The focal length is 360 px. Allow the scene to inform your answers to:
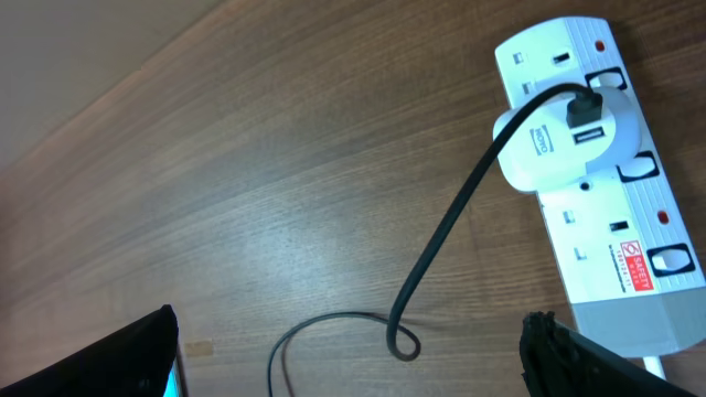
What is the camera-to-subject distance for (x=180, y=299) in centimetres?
41.3

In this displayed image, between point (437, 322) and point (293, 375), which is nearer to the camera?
point (437, 322)

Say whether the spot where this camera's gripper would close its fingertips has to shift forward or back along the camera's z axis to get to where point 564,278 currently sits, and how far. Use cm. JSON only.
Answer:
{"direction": "forward", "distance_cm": 12.2}

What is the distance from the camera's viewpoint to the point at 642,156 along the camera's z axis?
0.207 metres

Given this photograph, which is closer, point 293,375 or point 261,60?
point 293,375

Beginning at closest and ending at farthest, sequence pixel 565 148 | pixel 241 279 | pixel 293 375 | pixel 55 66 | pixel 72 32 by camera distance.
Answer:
pixel 565 148, pixel 293 375, pixel 241 279, pixel 72 32, pixel 55 66

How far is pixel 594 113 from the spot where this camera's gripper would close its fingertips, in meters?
0.172

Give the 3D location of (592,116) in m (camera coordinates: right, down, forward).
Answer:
(0.126, -0.042, 0.184)

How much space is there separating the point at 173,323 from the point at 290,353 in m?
0.266

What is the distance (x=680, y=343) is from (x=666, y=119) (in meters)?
0.131

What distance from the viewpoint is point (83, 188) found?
54.1 centimetres

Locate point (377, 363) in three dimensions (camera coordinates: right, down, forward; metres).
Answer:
(0.023, 0.136, 0.293)

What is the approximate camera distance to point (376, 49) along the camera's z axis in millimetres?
320

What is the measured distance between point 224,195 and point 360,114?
0.180 metres

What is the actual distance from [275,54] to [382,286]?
26.2 centimetres

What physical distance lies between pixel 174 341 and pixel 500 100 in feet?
0.851

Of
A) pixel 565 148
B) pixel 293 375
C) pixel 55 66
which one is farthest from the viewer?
pixel 55 66

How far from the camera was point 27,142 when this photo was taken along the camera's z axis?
619 mm

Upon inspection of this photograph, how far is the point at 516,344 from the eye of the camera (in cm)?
24.7

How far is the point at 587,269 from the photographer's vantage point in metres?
0.210

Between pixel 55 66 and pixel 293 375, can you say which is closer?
pixel 293 375

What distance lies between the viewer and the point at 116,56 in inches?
18.52

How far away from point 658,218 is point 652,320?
0.184 ft

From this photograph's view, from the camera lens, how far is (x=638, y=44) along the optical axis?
0.752ft

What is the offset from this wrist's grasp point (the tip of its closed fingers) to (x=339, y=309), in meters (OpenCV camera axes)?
(-0.009, 0.064, 0.220)

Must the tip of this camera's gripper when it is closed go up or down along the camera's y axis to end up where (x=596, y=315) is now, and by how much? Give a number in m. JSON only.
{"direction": "down", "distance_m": 0.034}

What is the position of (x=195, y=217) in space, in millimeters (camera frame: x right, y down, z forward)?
(-178, 24, 413)
